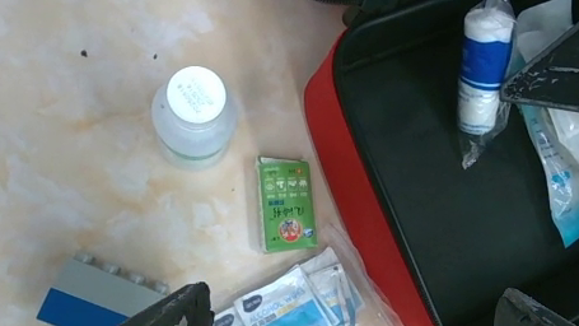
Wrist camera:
If this photo were flipped upside down, would the white bottle at 194,111 appear above the kit at 452,232? -> no
After a 90-degree clockwise rotation of the image, is the white bottle at 194,111 positioned above or below the kit at 452,232? -> above
Would light from a torch held at the kit at 452,232 have to travel right or left across the picture to reach the white bottle at 194,111? -> left
If the kit at 452,232 and the white bottle at 194,111 were towed in a line straight toward the camera, would the white bottle at 194,111 be in front? -> yes
Suppose the lens is sharp at the distance of the white bottle at 194,111. Is the kit at 452,232 blurry from being behind the focus or in front of the focus? -> behind the focus
